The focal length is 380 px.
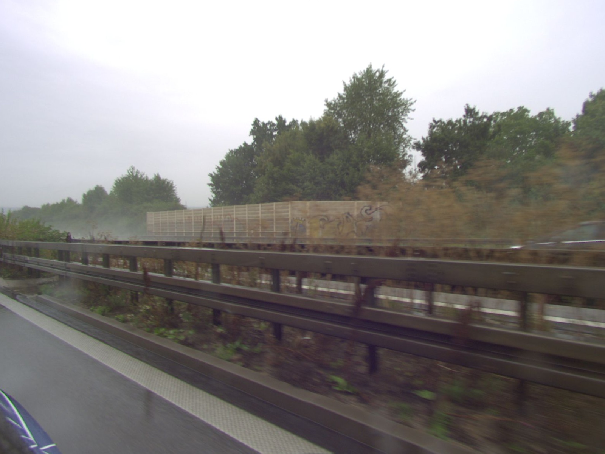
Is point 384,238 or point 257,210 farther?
point 257,210

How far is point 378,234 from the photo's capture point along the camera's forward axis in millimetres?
30392

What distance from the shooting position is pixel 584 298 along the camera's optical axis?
2.33m

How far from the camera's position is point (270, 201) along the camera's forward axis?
37.6 metres

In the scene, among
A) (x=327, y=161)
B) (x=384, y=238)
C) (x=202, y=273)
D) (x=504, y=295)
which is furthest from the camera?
(x=327, y=161)

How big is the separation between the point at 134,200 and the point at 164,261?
256 ft

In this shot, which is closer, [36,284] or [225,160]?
[36,284]

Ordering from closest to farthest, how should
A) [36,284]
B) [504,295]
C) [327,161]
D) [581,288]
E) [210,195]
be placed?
[581,288] → [504,295] → [36,284] → [327,161] → [210,195]

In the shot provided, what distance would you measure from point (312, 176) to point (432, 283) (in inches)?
1376

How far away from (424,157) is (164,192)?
58055 millimetres

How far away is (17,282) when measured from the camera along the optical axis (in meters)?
11.8

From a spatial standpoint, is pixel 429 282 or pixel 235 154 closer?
pixel 429 282

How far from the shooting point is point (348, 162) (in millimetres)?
34802

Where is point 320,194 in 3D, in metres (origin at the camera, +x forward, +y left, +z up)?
(34.19, -1.69, 2.88)

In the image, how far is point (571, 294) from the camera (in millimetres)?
2380

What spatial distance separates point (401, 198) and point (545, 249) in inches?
1171

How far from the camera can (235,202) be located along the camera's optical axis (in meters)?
63.7

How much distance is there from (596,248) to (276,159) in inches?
1560

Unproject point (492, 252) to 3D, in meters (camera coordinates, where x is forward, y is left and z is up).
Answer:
(3.99, -2.05, -0.27)

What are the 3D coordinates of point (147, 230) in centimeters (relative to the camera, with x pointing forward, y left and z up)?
(5213, 2107, -49)

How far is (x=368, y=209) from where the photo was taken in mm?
31791

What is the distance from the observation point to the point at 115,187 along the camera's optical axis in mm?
79663

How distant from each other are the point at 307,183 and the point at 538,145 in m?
23.8
